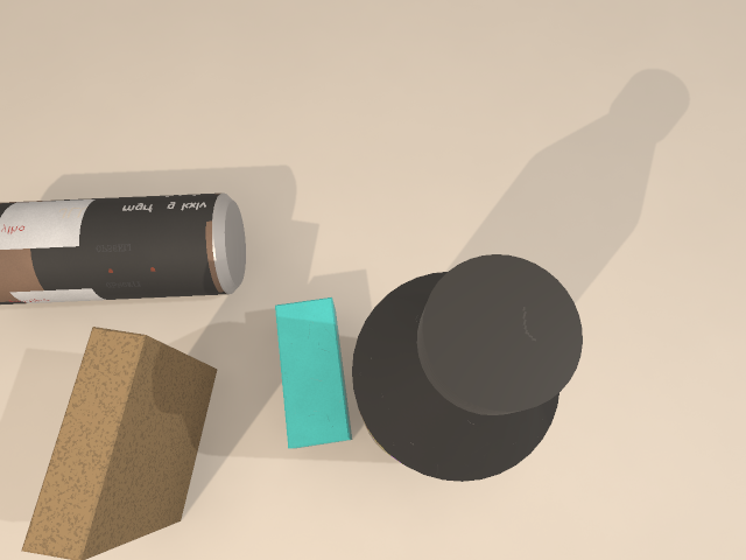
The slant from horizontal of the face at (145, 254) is 29 degrees.
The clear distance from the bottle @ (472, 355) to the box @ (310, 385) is 7mm.
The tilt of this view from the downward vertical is 17 degrees.
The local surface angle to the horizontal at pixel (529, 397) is 0 degrees.
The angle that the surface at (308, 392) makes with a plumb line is 90 degrees.
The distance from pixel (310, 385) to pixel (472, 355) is 168mm.
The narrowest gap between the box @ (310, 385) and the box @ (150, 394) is 38mm.
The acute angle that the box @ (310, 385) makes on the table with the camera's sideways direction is 82 degrees.
